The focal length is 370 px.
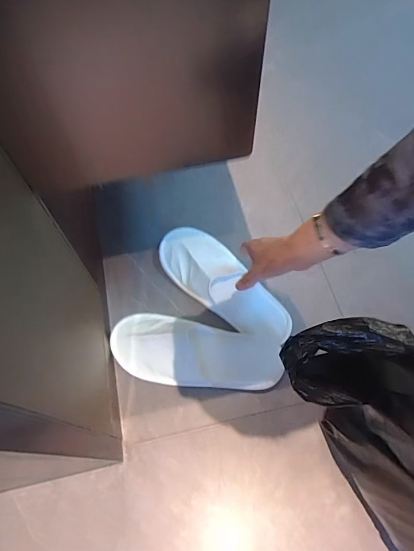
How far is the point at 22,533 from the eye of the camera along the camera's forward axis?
0.512m

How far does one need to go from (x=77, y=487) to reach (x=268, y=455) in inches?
11.12

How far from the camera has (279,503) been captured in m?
0.532

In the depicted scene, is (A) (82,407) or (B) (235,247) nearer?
(A) (82,407)

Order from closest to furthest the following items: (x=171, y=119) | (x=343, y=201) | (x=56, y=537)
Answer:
(x=343, y=201)
(x=56, y=537)
(x=171, y=119)

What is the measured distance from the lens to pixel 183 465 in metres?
0.551

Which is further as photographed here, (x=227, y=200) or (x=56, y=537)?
(x=227, y=200)

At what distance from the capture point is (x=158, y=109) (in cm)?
64.2

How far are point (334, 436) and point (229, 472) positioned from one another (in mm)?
165

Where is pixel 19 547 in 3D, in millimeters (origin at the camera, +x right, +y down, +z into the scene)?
(-256, 372, 506)

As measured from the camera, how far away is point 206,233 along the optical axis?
714 millimetres

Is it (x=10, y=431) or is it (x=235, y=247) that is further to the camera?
(x=235, y=247)

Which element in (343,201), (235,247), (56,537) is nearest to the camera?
(343,201)

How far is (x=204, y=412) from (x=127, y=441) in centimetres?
12.3

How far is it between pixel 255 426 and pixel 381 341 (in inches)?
11.65

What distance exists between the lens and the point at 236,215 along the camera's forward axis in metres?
0.752

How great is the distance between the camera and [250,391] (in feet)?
1.920

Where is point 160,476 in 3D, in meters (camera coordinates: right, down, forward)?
(-0.068, 0.297, 0.547)

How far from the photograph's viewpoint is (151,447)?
56.0 cm

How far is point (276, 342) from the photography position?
62.0cm

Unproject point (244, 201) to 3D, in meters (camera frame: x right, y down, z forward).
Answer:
(0.077, -0.152, 0.760)

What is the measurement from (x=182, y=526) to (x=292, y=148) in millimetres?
729

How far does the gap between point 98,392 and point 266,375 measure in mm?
270
